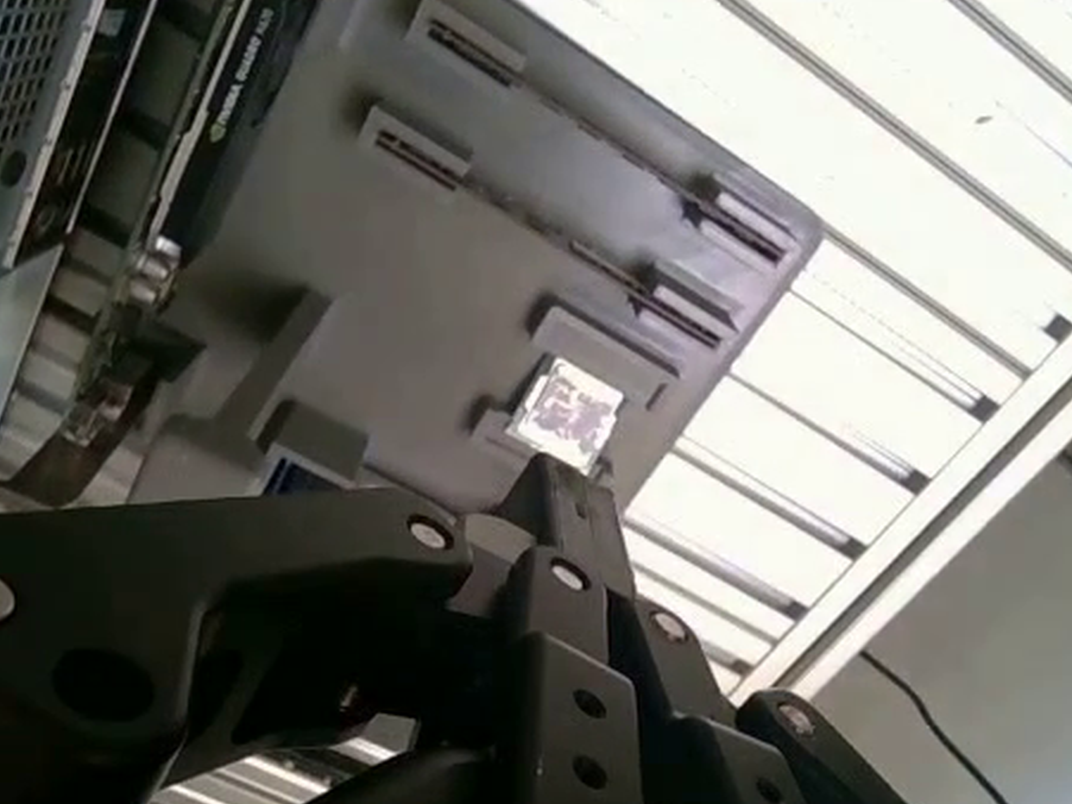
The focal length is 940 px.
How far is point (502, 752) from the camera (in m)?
0.085
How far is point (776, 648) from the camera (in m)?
0.441
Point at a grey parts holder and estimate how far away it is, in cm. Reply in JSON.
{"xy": [495, 208], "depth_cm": 32.9}
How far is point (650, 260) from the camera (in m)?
0.338
